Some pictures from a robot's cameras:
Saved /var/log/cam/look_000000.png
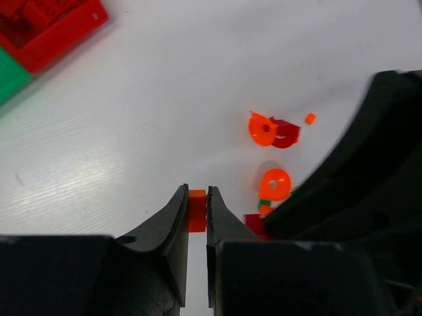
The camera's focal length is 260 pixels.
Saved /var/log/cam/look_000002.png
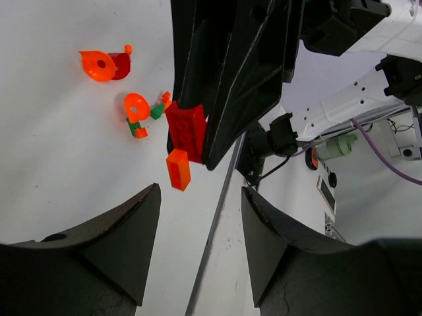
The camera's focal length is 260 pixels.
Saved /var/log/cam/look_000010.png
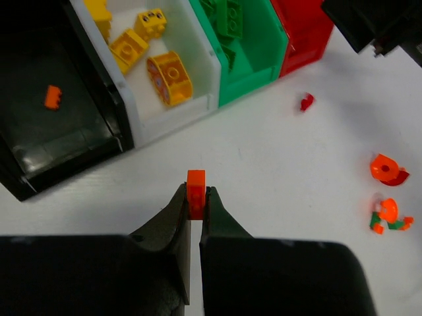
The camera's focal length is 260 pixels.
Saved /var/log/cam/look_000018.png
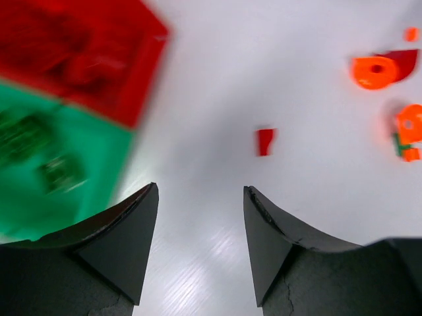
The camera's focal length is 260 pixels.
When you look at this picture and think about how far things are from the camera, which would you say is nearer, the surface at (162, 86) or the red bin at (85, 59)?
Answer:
red bin at (85, 59)
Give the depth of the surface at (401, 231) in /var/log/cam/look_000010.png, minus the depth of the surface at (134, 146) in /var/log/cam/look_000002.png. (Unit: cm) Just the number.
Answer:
12.2
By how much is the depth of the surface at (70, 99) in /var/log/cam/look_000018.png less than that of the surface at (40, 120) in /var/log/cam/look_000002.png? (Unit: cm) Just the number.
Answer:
10.5
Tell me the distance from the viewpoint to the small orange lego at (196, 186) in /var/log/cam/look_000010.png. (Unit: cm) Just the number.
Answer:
12.0
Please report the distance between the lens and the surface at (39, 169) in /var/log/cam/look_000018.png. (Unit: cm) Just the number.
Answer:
26.7
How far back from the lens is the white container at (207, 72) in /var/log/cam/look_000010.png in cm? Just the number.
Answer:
30.6
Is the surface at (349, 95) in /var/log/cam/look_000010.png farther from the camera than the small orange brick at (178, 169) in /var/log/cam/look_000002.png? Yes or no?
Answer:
Yes
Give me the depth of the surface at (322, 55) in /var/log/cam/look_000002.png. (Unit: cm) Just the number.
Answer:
73.2
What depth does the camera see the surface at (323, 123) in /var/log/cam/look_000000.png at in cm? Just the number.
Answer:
41.8
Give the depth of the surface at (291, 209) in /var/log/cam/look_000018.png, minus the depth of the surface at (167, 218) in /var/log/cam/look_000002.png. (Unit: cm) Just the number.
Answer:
-10.2
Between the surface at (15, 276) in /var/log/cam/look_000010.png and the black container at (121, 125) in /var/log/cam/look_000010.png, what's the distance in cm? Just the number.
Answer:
24.4
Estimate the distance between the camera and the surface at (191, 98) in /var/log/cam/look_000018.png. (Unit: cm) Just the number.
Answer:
31.1
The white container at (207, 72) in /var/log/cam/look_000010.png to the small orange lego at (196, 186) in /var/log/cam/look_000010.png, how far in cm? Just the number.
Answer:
21.9
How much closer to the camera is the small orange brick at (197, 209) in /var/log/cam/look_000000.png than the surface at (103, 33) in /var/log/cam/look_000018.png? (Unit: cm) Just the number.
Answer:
15.9
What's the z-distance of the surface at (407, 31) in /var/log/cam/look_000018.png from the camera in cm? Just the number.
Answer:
34.9
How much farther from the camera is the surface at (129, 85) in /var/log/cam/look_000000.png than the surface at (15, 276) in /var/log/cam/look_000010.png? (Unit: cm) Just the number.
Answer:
32.3
